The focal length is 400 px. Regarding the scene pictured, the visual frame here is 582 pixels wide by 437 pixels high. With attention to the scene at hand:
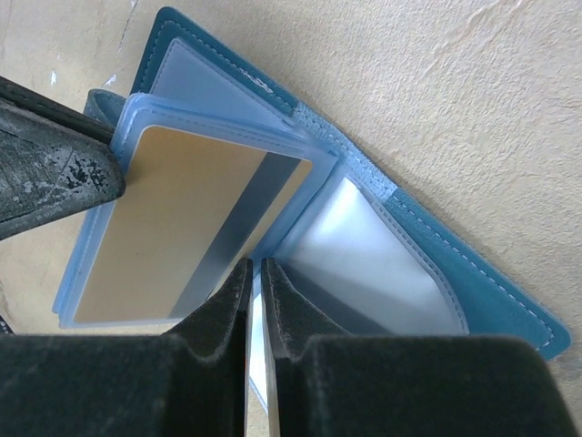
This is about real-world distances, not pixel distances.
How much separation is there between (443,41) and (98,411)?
116 mm

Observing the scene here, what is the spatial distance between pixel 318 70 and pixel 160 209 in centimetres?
6.8

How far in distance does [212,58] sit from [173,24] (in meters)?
0.02

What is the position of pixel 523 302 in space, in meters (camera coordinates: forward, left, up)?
(0.109, -0.062, -0.023)

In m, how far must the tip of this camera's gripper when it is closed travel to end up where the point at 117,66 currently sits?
0.12

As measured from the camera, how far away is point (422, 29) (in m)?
0.11

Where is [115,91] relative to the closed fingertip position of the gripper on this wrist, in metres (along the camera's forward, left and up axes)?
(0.035, 0.071, 0.079)

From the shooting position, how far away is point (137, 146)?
0.09 metres

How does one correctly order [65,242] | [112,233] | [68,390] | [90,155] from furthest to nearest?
[65,242], [112,233], [90,155], [68,390]

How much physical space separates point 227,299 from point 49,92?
0.627 ft

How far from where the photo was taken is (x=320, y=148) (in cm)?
12.2

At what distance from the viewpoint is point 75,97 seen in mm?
203

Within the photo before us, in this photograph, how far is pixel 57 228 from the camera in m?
0.24

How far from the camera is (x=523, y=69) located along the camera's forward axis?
0.10m

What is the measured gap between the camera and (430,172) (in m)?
0.12

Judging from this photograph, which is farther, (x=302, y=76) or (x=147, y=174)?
(x=302, y=76)

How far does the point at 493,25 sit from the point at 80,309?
0.465 feet

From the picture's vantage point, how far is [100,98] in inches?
5.02

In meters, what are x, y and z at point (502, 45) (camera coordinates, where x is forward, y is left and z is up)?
(0.103, -0.053, 0.043)

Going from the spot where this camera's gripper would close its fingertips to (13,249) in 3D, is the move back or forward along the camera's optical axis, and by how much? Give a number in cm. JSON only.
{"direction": "forward", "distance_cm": 13.3}

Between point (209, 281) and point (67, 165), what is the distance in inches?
2.79

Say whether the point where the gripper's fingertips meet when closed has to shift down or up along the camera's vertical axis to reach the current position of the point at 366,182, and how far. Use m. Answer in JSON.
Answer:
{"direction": "up", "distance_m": 0.029}

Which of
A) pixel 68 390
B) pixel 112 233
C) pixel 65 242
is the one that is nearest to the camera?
pixel 68 390

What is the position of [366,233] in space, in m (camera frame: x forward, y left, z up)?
(0.127, -0.024, -0.005)

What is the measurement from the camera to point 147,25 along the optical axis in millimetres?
165

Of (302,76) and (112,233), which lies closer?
(112,233)
